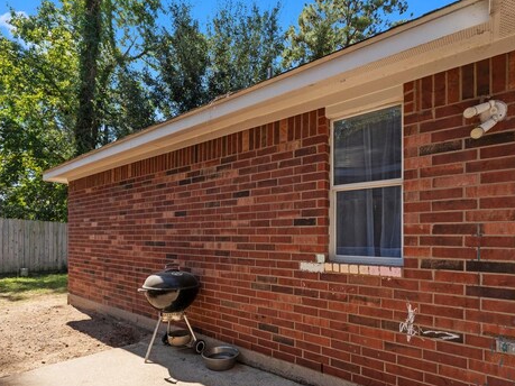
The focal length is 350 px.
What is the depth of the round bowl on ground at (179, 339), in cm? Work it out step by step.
Endpoints: (164, 338), (191, 339)
Actual size ~ 34.9 cm
Size in pixels = sqrt((191 - 164)**2 + (339 - 338)**2) = 27 px
Distance = focal length * actual size / size in pixels = 350 * 34.9 / 27 = 452.4 cm
